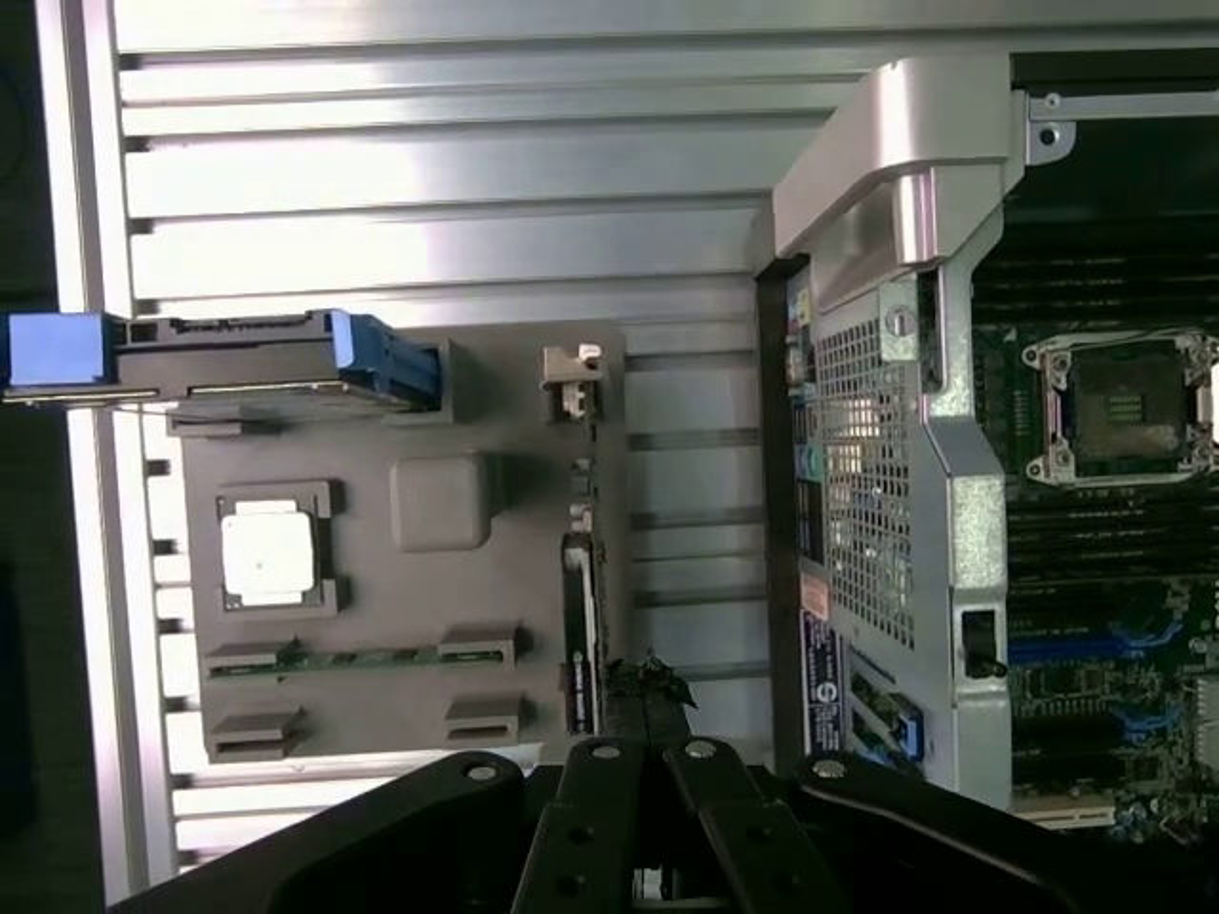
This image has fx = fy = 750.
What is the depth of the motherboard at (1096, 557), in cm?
36.5
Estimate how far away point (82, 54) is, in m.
0.369
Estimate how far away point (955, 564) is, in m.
0.213
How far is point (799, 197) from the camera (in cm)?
28.8
